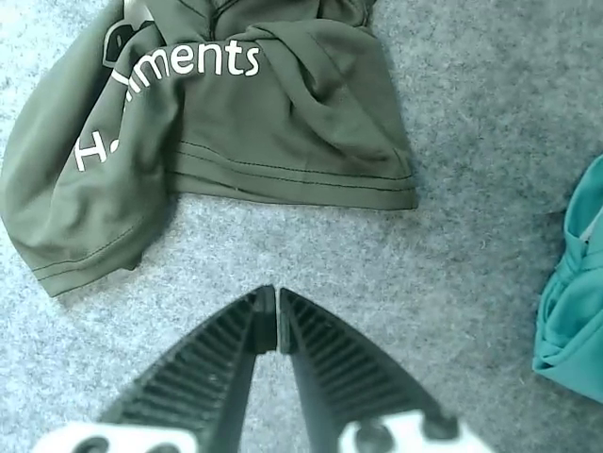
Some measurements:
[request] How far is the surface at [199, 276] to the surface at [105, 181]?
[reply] The vector from the surface at [199, 276] to the surface at [105, 181] has a length of 76 millimeters.
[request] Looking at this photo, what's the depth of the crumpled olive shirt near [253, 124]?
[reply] The camera's distance to the crumpled olive shirt near [253, 124] comes out to 222 millimeters.
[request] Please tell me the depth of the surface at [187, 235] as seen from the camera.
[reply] The camera's distance to the surface at [187, 235] comes out to 255 millimeters.
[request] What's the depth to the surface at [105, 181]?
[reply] The estimated depth of the surface at [105, 181] from the camera is 218 millimeters.
